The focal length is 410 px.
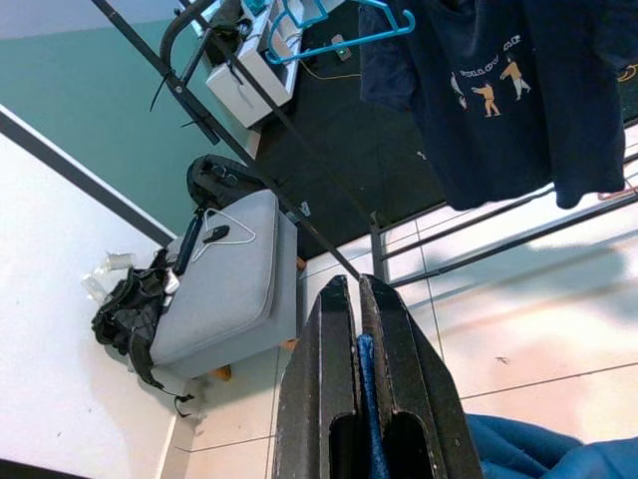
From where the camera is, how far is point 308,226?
831mm

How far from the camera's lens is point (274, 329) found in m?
1.06

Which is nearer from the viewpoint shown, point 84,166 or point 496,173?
point 496,173

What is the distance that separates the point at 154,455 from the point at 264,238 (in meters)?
0.73

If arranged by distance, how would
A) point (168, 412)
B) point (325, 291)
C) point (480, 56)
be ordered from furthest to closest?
point (168, 412) > point (480, 56) > point (325, 291)

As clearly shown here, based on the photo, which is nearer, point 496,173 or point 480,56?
point 480,56

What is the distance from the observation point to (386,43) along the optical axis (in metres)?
0.61

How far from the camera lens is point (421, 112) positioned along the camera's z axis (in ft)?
2.26

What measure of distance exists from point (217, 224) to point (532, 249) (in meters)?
0.91

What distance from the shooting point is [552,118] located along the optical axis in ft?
1.98

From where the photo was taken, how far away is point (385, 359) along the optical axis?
7.5 centimetres

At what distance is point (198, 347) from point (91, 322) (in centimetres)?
36.5

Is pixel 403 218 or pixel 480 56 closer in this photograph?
pixel 480 56

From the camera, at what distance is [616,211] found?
0.93m

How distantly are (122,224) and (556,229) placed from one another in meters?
1.30

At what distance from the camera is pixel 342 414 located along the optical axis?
6.7cm

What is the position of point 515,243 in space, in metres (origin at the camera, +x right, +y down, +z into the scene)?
(0.480, 0.027, 0.973)

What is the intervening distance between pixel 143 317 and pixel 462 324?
0.87 meters

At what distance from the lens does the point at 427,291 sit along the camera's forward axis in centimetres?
111.1

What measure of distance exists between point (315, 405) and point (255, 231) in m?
1.11

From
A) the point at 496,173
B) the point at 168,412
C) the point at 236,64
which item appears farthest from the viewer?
the point at 168,412

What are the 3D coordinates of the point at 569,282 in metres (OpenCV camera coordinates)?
(0.564, 0.112, 0.897)

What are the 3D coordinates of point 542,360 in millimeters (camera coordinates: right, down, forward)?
(475, 270, 845)
